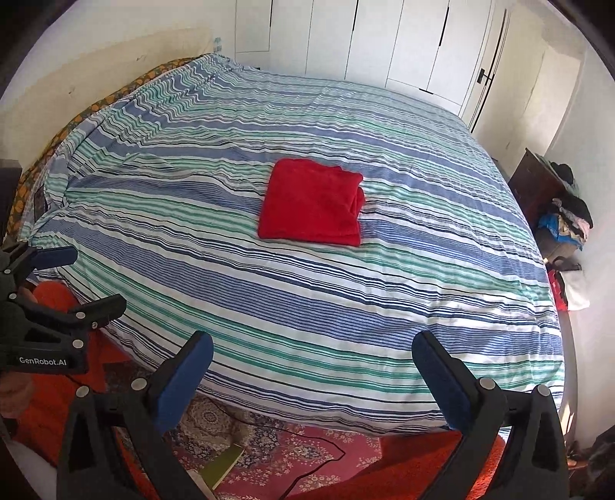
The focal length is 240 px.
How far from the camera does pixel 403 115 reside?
35.17 inches

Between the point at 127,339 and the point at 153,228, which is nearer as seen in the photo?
the point at 127,339

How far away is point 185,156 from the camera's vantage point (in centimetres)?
56.7

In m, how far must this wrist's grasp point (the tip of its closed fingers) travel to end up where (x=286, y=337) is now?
0.185

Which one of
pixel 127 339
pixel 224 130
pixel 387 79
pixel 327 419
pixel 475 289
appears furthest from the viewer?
pixel 387 79

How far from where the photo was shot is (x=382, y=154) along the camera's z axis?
0.615 m

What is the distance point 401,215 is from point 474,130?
105.09 inches

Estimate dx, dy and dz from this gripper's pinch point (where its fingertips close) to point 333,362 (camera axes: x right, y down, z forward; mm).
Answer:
(28, 89, 155)

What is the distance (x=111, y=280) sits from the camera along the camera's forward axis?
322 mm

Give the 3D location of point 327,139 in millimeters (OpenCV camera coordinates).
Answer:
(49, -370, 641)

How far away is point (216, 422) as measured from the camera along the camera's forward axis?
1.919 feet

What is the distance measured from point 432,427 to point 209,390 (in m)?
0.309

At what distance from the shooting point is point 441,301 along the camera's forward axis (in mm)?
348

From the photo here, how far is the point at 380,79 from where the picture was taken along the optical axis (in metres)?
1.673

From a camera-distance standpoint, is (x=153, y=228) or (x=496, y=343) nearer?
(x=496, y=343)

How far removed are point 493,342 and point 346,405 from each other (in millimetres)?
283

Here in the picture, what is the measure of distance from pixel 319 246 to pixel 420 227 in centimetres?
22.0

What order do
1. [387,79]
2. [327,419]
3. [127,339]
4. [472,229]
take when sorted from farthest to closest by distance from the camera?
[387,79]
[472,229]
[127,339]
[327,419]

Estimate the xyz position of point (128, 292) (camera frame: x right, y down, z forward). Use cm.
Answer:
(-31.1, 4.9, 31.5)

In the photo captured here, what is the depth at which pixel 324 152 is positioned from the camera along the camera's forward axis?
588mm

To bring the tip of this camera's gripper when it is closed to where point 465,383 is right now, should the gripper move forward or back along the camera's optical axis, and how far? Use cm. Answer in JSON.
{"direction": "back", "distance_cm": 6.1}

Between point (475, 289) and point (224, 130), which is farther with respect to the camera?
point (224, 130)

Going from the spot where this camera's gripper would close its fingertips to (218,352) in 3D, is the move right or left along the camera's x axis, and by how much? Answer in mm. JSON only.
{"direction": "left", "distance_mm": 123}

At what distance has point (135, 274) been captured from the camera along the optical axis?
0.335 meters

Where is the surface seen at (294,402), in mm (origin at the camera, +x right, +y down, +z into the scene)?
(-20, 170, 255)

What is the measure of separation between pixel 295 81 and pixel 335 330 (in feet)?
4.866

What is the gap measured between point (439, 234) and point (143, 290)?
0.566 m
